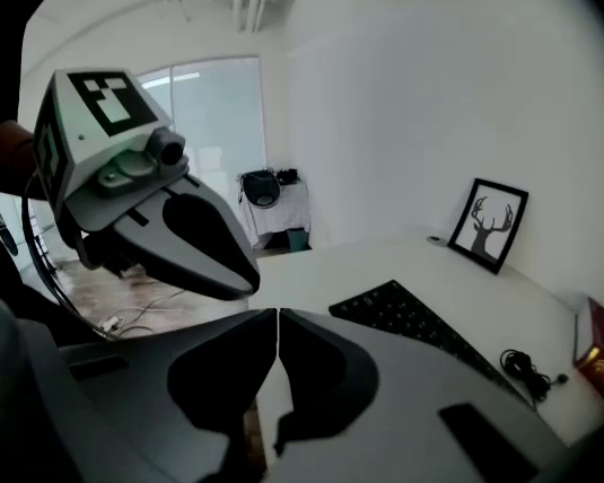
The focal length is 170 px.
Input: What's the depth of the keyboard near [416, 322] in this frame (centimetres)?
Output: 20.2
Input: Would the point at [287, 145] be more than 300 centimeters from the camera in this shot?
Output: no
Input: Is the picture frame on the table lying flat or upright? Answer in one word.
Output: Upright
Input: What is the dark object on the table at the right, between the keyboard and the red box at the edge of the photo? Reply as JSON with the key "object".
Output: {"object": "coiled black cable"}
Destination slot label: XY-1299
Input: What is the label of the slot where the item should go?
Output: The item should go in the slot labelled XY-1299.
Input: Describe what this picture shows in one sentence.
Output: A gripper reaches over a white table with several items on it, while a second gripper with black-and-white square markers is at the left and a bright room with glass panels is behind.
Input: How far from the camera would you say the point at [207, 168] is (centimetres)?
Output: 180.1
